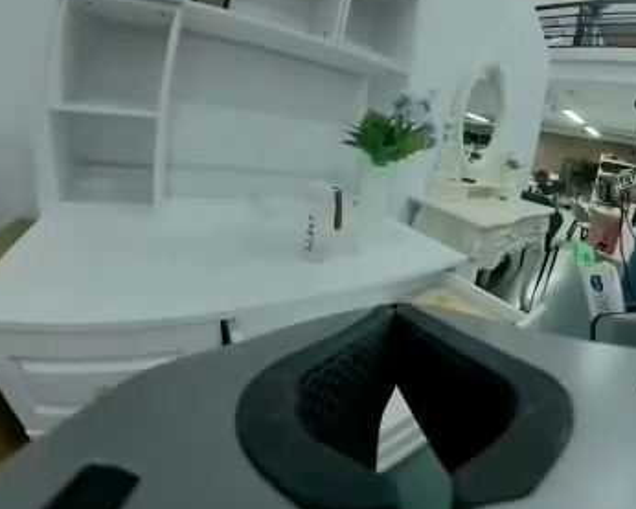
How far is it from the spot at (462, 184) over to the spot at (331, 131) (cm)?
80.4 centimeters
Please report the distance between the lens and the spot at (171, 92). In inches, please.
28.5 inches
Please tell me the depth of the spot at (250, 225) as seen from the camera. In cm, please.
74.2 centimeters
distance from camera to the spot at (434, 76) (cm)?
106.8 centimeters
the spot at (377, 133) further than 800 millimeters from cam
Nope
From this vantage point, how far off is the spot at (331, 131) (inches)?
39.0 inches
